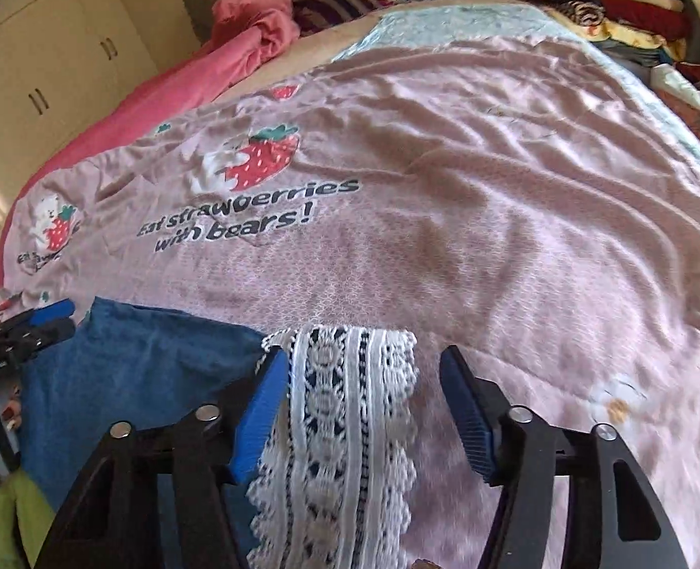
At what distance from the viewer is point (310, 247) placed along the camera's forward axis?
0.210 meters

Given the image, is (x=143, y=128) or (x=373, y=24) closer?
(x=143, y=128)

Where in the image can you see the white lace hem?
(346, 411)

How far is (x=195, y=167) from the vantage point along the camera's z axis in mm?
356

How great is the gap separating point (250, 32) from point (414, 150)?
98.2 cm

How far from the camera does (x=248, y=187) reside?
0.279 metres

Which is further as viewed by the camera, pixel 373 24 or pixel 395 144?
pixel 373 24

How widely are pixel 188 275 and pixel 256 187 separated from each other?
0.338 ft

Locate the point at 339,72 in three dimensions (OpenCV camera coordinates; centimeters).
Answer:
(-2.1, -35.8, 44.1)

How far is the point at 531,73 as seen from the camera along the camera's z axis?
10.75 inches

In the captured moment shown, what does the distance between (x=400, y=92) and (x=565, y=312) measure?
28.0 centimetres

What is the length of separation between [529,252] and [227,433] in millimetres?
153

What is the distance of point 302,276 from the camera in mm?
197

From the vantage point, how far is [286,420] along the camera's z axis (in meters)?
0.118

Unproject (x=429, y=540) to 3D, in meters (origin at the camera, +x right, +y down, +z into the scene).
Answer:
(0.030, 0.102, 0.090)

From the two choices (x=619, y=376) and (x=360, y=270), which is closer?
(x=619, y=376)

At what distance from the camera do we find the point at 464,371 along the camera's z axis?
0.094m

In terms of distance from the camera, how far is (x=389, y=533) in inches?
3.36
